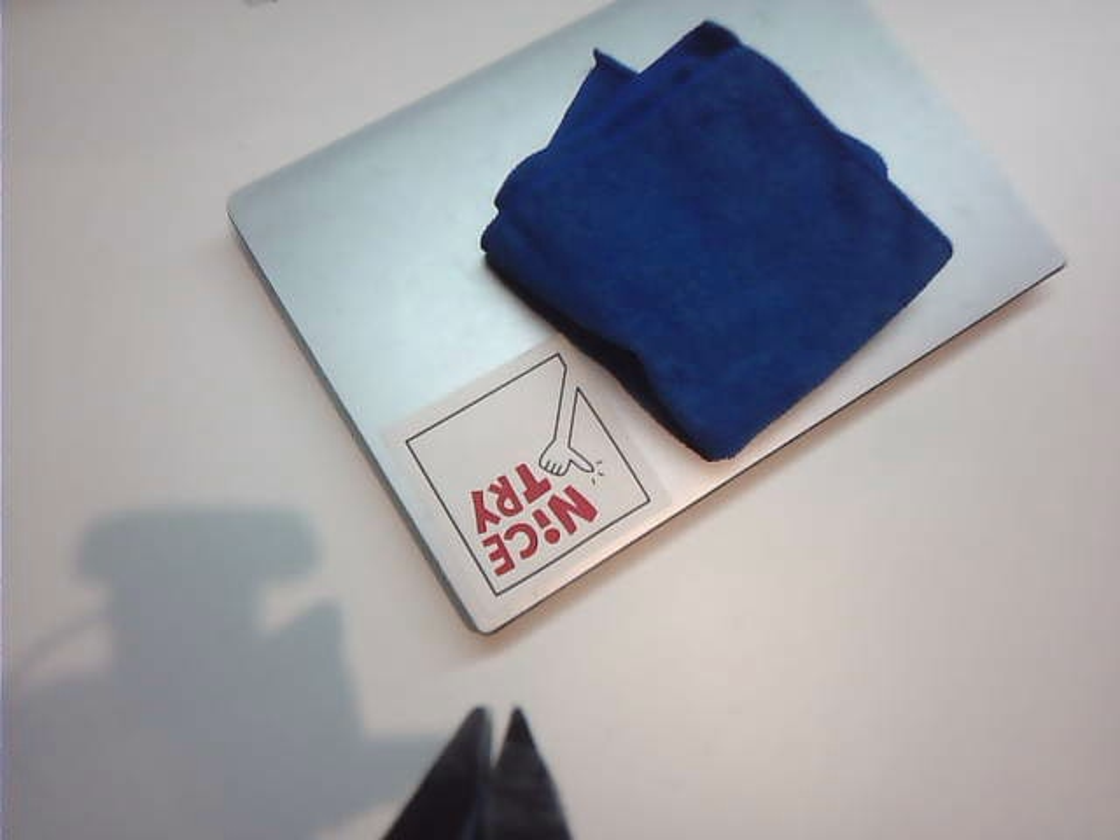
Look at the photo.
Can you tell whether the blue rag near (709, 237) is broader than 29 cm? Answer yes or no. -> No
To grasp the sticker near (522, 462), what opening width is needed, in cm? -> 8.5 cm
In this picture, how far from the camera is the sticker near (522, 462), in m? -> 0.343 m
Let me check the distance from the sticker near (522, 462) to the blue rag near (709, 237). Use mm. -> 127 mm
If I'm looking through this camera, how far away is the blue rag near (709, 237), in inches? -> 13.5 in
